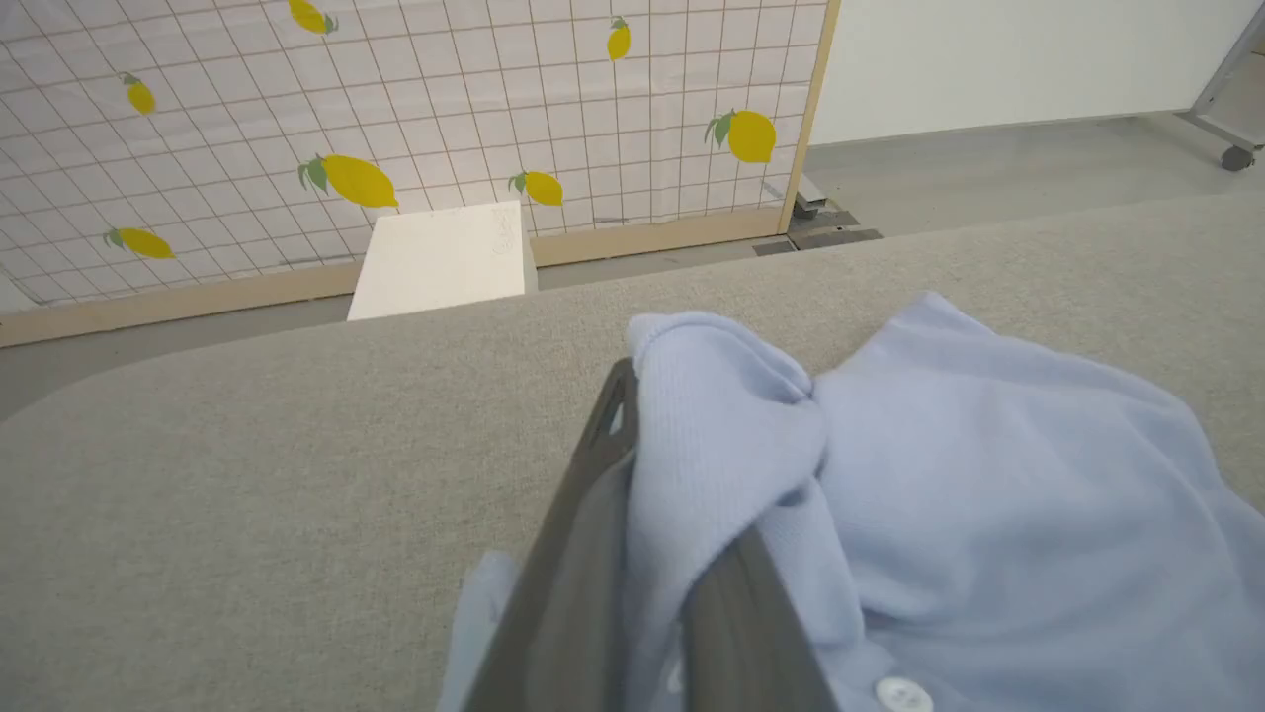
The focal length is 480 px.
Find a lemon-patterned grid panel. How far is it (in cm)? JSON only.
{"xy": [395, 100], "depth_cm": 61.8}
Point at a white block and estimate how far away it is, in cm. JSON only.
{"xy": [441, 257], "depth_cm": 67.5}
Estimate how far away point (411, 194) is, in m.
0.715
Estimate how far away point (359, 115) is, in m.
0.622
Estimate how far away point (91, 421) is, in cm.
24.3
